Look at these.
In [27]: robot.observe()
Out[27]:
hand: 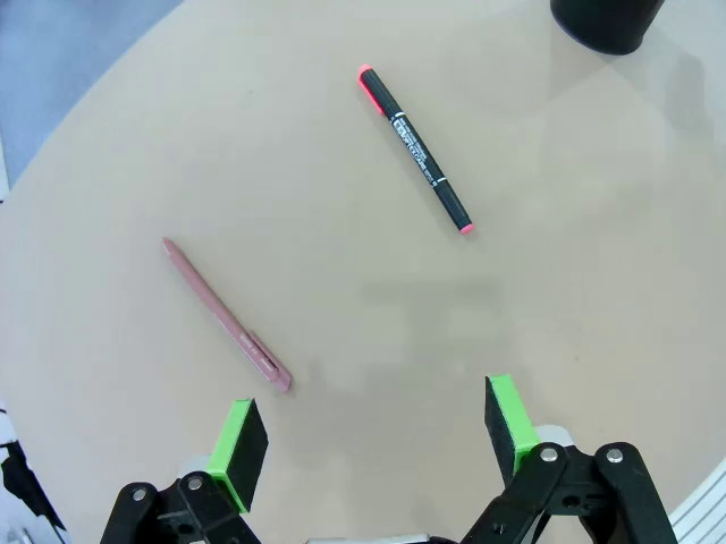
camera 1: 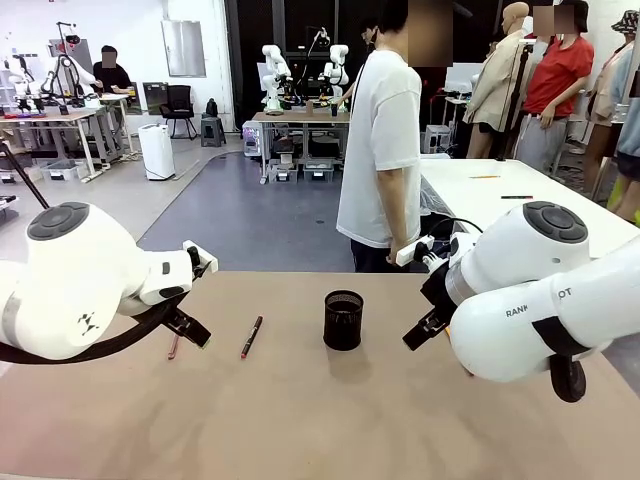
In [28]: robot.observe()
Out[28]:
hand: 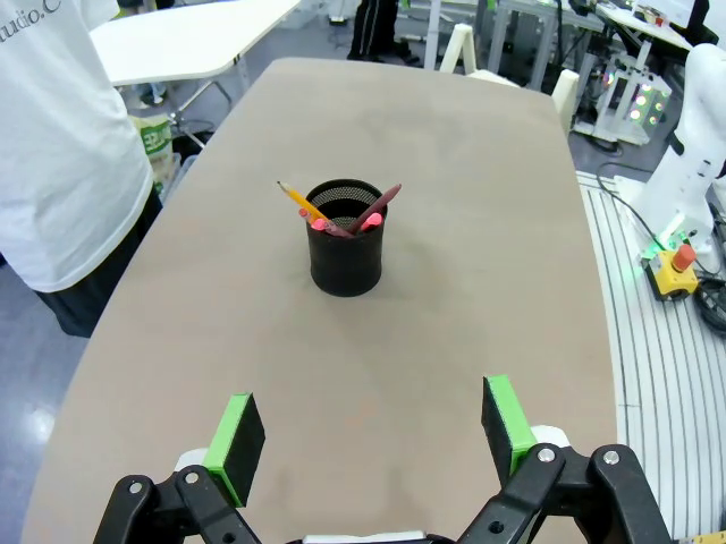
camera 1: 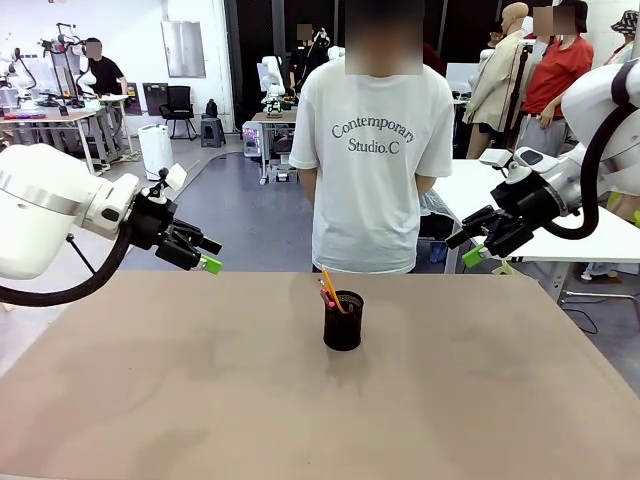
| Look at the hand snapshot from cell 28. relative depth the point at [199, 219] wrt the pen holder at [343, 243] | 14.0 centimetres |
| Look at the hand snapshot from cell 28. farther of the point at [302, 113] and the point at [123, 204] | The point at [302, 113] |
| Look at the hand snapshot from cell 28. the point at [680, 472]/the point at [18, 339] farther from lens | The point at [18, 339] |
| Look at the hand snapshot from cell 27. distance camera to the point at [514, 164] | 24.8 centimetres |
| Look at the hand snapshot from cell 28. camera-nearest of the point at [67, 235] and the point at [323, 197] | The point at [323, 197] |
